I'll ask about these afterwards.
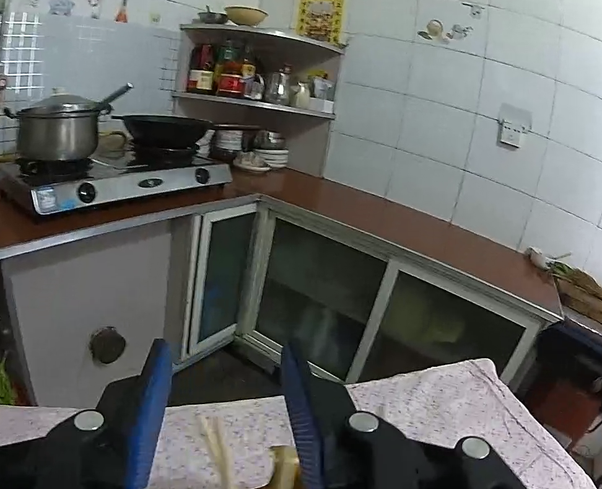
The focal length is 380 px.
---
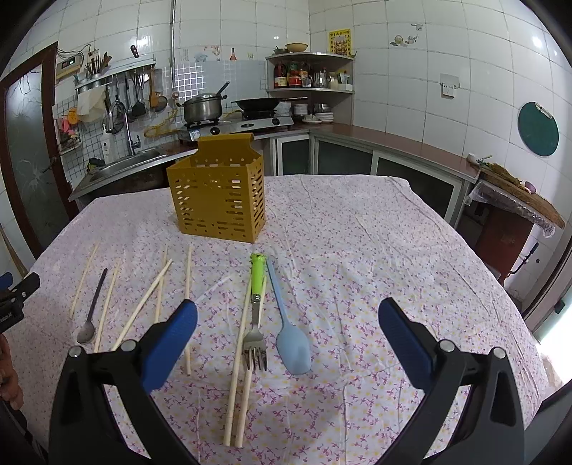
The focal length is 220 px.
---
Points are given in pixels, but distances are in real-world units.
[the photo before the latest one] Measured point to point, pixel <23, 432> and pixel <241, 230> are 3.7 ft apart.
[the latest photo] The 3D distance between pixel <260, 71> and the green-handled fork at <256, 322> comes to 6.5 ft.
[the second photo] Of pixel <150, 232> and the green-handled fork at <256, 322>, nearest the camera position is the green-handled fork at <256, 322>.
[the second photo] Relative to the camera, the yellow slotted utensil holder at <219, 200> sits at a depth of 1.1 ft.
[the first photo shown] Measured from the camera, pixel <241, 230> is 4.5 ft away.
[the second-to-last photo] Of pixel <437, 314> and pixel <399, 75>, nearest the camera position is pixel <437, 314>.
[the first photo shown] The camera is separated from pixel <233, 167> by 5.5 ft.
